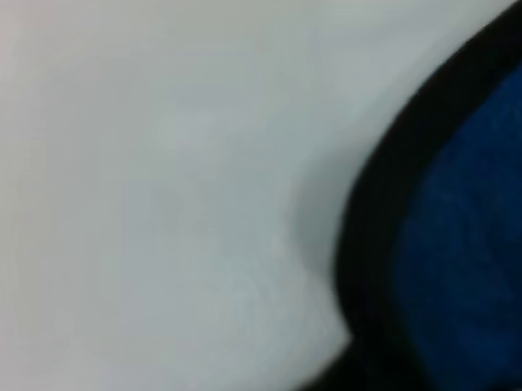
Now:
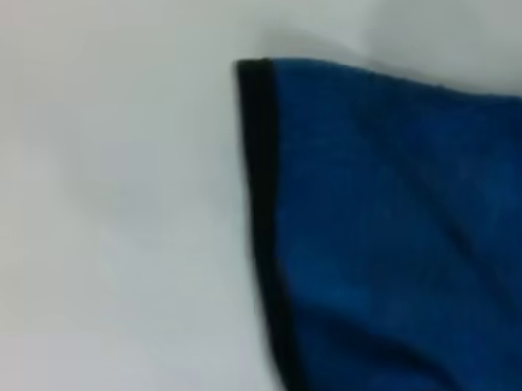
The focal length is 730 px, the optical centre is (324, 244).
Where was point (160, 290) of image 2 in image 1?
[17, 87]
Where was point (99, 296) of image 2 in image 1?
out of view
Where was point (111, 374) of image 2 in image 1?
out of view
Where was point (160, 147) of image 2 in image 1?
out of view
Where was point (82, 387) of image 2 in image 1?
out of view
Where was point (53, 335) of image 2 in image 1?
out of view
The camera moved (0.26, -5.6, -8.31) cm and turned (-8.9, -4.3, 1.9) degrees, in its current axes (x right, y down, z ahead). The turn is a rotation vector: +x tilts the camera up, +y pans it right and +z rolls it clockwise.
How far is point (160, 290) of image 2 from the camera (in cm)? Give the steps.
In image 1: (17, 87)
Lens distortion: small
Without the rotation = (17, 87) rotated by (8.9, 4.3, -1.9) degrees = (61, -20)
Parallax in y = -20 - 290 = -310 px
Pixels from centre = -20 - 244 = -264 px
Depth = (focal length × move down - pixels from centre × move ahead) / parallax = (730 × (-5.6) - (-264) × (-8.31)) / (-310) = (-4088 - 2193.84) / (-310) = -6281.84 / (-310) = 20.3 cm
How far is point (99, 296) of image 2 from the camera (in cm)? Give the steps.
In image 1: out of view, so can't triangulate
Depth ≈ 20.4 cm
